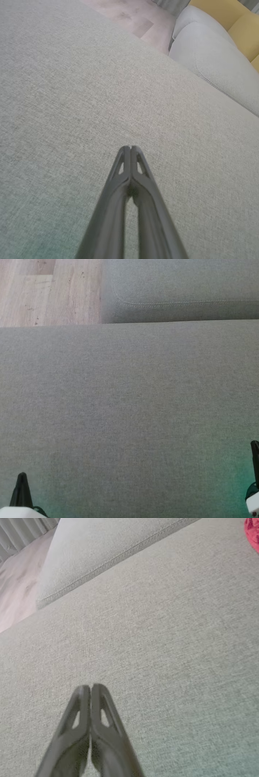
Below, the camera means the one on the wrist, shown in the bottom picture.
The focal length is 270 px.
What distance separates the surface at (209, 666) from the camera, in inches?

about 7.5 in

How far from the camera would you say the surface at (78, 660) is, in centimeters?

about 25.5 cm

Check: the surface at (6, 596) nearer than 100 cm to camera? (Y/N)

N

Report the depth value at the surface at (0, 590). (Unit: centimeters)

about 243.0 cm

